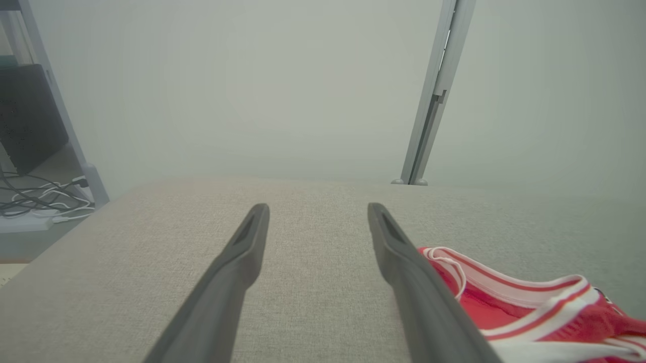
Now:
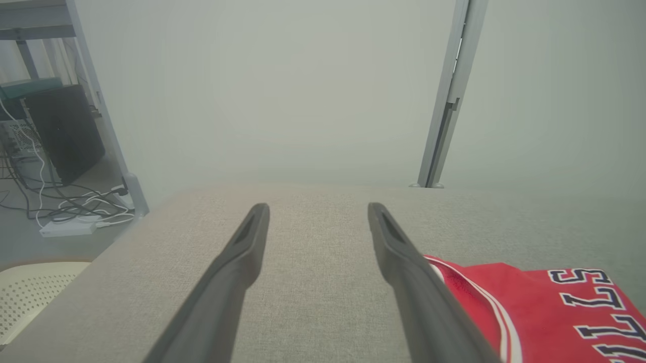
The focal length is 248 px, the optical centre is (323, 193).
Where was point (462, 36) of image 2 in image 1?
[450, 28]
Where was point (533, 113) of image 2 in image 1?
[519, 110]
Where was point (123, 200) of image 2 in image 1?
[85, 193]
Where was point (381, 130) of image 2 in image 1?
[364, 123]
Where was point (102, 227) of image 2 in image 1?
[59, 222]
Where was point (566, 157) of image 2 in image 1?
[549, 156]
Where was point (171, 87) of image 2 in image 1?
[131, 67]
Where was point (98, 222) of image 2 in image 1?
[55, 216]
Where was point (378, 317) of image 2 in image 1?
[354, 345]
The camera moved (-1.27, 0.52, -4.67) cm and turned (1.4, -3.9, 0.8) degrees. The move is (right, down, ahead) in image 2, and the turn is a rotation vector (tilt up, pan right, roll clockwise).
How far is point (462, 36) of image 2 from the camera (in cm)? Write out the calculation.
Match in image 1: (450, 28)
Lens distortion: small
Without the rotation = (450, 28) rotated by (-1.4, 3.9, -0.8) degrees = (467, 29)
Disparity in y = 29 - 36 = -7 px, too small to triangulate
Depth by eye ≈ 60.7 cm
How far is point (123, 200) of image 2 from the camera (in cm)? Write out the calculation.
Match in image 1: (85, 193)
Lens distortion: too large to triangulate
Depth by eye ≈ 115.3 cm
